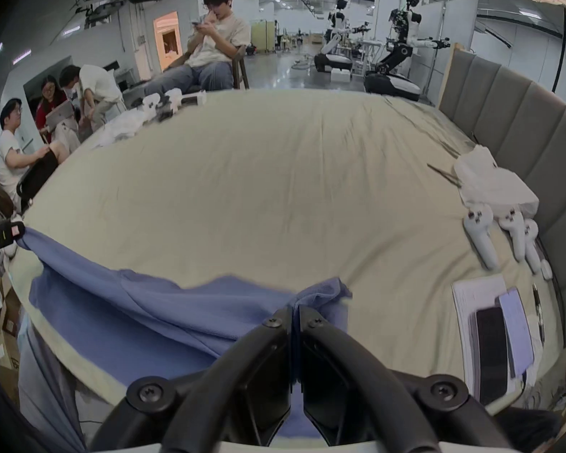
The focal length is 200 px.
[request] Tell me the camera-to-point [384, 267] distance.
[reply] Point [384, 267] sits about 10.6 inches away.
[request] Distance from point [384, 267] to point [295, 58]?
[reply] That's roughly 229.1 inches.
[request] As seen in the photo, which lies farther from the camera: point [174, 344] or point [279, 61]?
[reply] Point [279, 61], it's more distant.
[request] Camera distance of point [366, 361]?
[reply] 2.2 inches, roughly.
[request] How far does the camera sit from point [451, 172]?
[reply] Point [451, 172] sits about 15.6 inches away.
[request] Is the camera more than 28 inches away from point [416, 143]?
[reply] No
